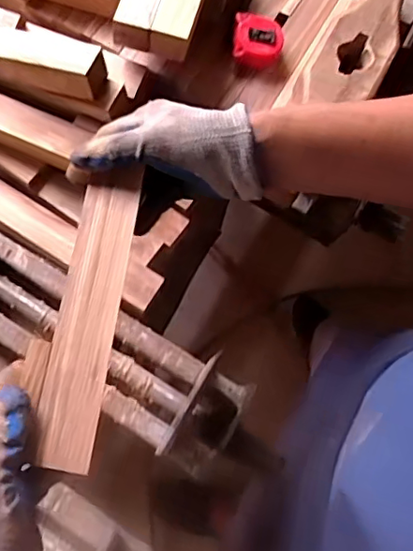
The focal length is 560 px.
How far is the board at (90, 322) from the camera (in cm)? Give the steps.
Edge pixels: (106, 174), (48, 471)
Real size ≈ 22.1 cm
Size in pixels = √((106 − 48)² + (471 − 174)²) = 303 px
Distance = focal length × real size ÷ size in pixels = 560 × 22.1 ÷ 303 = 40.8 cm
